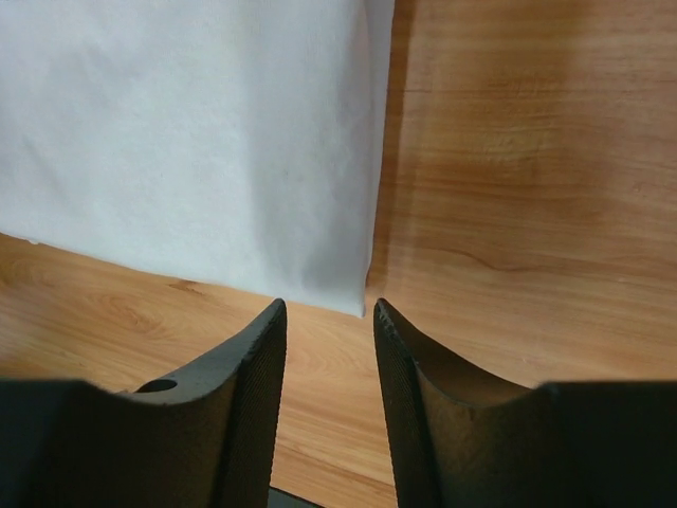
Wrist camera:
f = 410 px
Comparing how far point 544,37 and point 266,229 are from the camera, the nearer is point 544,37.
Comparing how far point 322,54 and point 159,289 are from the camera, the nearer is point 322,54.
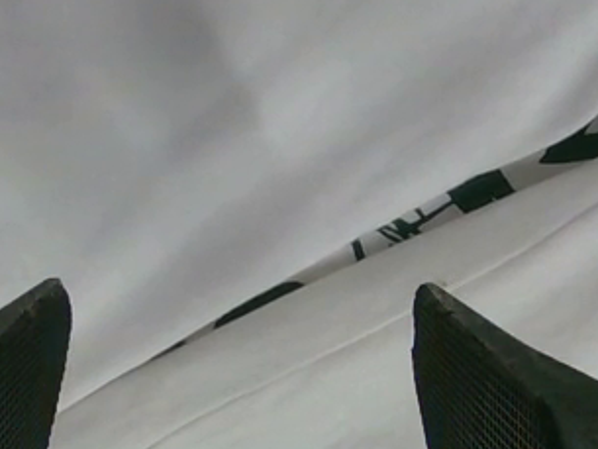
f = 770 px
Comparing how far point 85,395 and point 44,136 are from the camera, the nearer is point 44,136.
